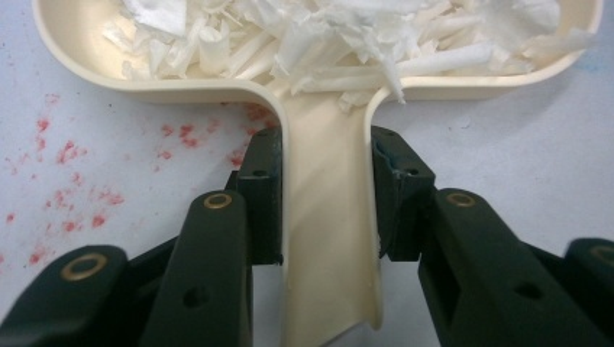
* **range to the dustpan at x=326, y=239:** 96 millimetres
* **distance from the spot at pixel x=477, y=133 to the dustpan at x=326, y=239:** 67 millimetres
* **the spot at pixel x=552, y=333/the spot at pixel x=414, y=23 farther from lens:** the spot at pixel x=414, y=23
* **depth to the spot at pixel x=365, y=305:** 92 millimetres
* **the spot at pixel x=552, y=333 to the spot at pixel x=487, y=38 dist:** 88 millimetres
